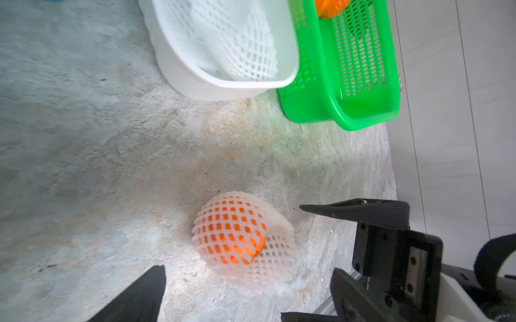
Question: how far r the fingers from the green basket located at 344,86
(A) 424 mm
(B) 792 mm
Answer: A

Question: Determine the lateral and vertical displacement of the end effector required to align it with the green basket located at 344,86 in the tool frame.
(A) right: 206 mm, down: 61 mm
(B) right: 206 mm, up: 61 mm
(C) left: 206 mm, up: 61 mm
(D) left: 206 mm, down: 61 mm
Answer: B

